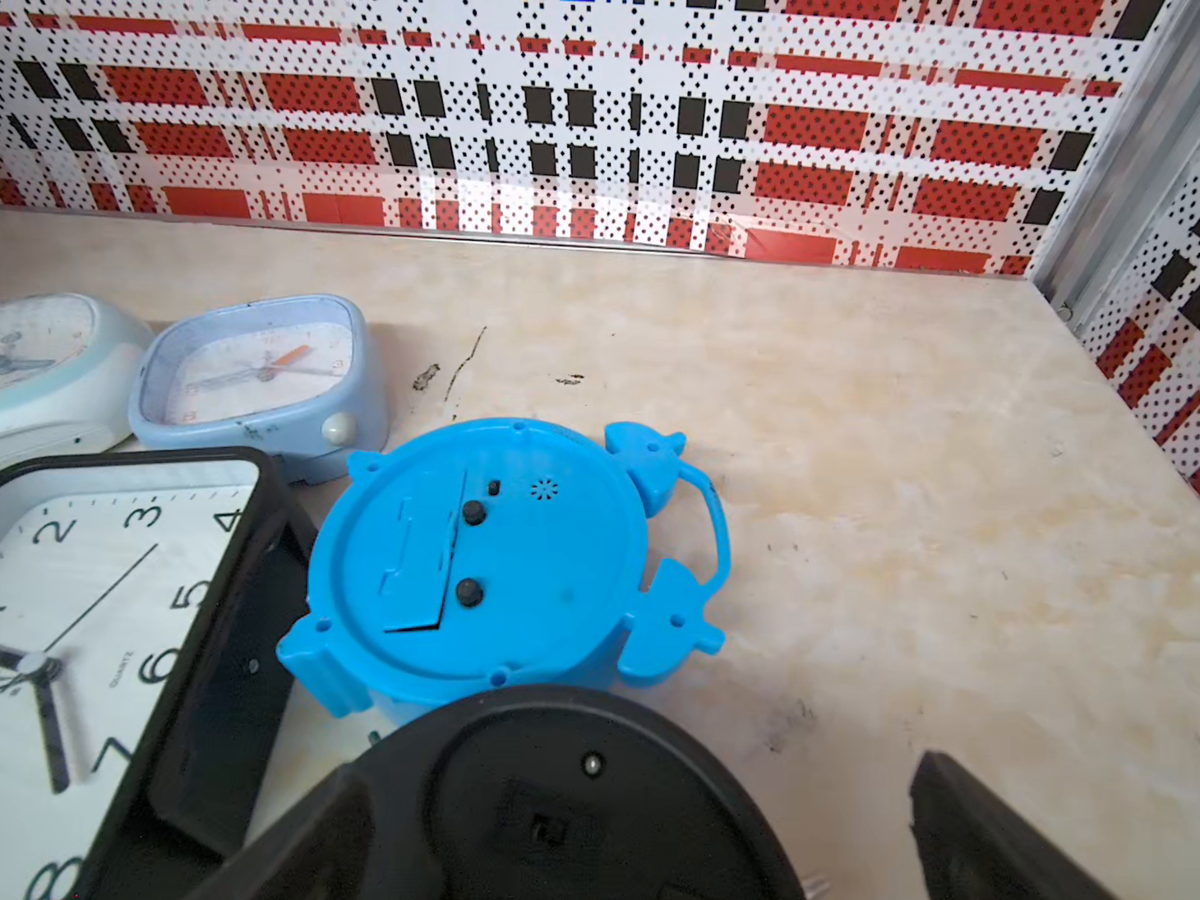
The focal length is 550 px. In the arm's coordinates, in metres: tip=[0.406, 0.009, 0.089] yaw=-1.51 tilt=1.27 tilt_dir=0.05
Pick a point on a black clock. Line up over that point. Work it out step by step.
Black clock: pixel (8, 639)
Going straight down, the gripper lands at: (627, 854)
Gap right in the image ≈ -0.184 m
Gap up in the image ≈ 0.053 m
Image right, in the arm's axes = (cos(yaw), sin(yaw)) = (cos(-1.51), sin(-1.51)) = (0.061, -0.998)
Image up, in the arm's axes = (-sin(yaw), cos(yaw)) = (0.998, 0.061)
Move = gap right · image right + gap up · image up = -0.184 · (0.061, -0.998) + 0.053 · (0.998, 0.061) = (0.042, 0.187) m
New position = tip + move = (0.406, 0.009) + (0.042, 0.187) = (0.448, 0.196) m
Length of the move = √(0.042² + 0.187²) = 0.192 m
Lined up before moving (within 0.02 m)? 0.192 ≥ 0.02, so no
